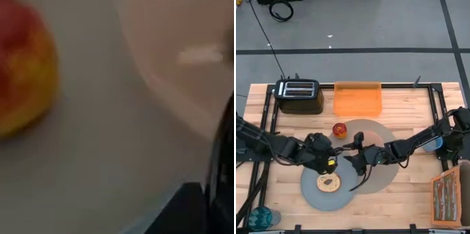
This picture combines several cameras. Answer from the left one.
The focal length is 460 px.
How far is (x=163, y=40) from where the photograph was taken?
0.29 metres

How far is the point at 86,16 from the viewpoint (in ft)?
1.03

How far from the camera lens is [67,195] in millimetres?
263

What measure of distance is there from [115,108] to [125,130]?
1.6cm

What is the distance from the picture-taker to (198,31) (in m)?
0.31

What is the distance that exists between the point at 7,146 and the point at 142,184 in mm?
82

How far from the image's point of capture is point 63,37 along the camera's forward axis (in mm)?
307

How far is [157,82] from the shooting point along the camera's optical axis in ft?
0.73

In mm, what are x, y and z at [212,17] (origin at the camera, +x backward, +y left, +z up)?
(-310, -66, 69)

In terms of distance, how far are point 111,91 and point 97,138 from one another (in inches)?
1.29

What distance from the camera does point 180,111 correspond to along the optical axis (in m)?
0.22

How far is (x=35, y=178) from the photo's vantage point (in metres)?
0.27

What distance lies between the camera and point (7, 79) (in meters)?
0.21

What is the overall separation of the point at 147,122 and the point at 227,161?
0.17m

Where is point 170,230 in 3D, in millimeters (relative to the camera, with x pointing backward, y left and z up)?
(-78, -9, -20)

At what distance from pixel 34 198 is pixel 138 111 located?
0.08 meters

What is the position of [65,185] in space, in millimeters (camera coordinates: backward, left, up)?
(-265, 29, -40)

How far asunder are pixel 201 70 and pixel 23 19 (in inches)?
4.89
